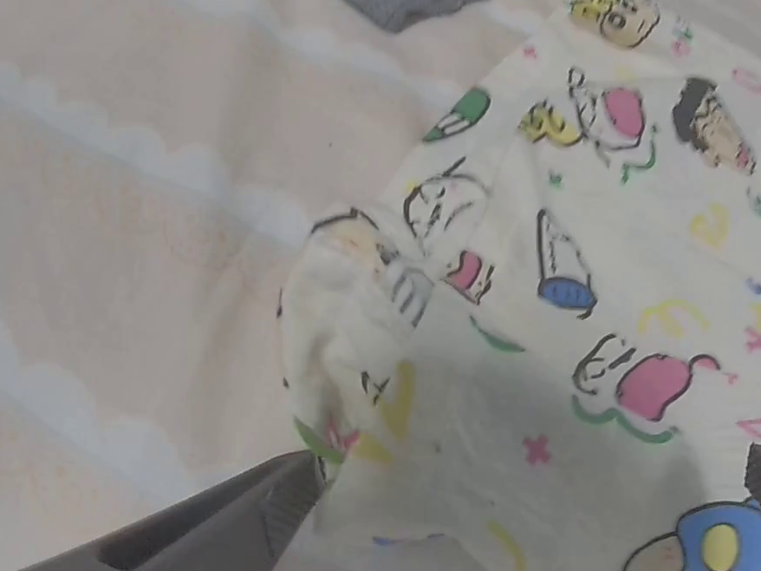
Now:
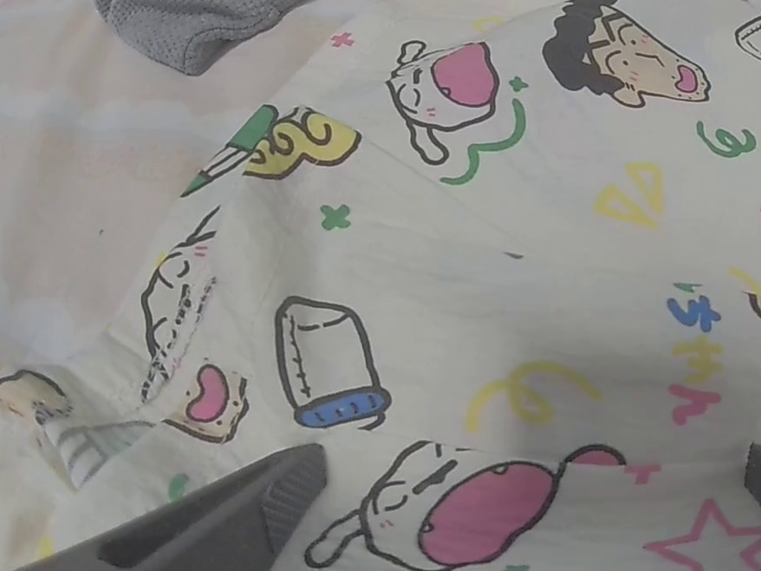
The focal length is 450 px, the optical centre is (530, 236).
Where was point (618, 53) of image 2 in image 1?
[709, 125]
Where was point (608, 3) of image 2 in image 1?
[711, 89]
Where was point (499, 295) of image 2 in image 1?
[653, 263]
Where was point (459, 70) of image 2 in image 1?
[622, 108]
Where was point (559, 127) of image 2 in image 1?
[673, 166]
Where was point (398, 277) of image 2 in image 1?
[598, 238]
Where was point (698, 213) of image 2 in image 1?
[744, 244]
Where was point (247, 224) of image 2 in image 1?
[515, 179]
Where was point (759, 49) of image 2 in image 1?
out of view
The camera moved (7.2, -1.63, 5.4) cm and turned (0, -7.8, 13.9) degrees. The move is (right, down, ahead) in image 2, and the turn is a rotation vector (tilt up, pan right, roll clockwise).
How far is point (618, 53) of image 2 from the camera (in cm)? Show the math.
Same point in image 1: (709, 125)
Lens distortion: too large to triangulate
Depth ≈ 14.7 cm
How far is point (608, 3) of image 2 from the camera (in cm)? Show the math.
Same point in image 1: (711, 89)
Lens distortion: too large to triangulate
Depth ≈ 15.1 cm
